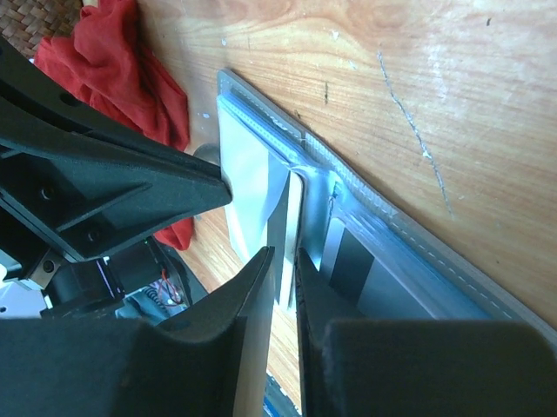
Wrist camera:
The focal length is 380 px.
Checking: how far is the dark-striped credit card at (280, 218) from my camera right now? Approx. 14.2 cm.
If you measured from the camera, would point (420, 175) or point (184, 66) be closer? Point (420, 175).
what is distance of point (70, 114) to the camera Approx. 16.7 cm.
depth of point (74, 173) Approx. 16.7 cm.
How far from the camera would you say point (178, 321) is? Approx. 7.8 cm.
